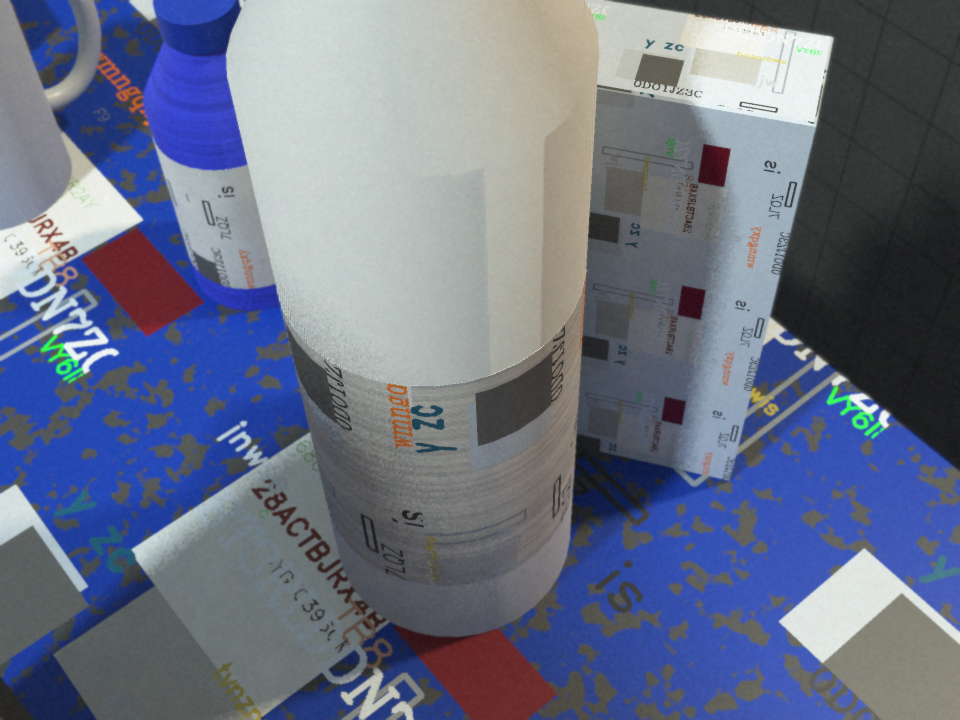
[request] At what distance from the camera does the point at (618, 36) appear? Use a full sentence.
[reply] Along the camera's viewing axis, the point at (618, 36) is 38.0 centimeters out.
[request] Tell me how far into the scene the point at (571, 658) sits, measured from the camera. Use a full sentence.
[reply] Along the camera's viewing axis, the point at (571, 658) is 46.4 centimeters out.
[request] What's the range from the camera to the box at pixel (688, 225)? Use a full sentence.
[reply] The distance between the lens and the box at pixel (688, 225) is 40.1 centimeters.
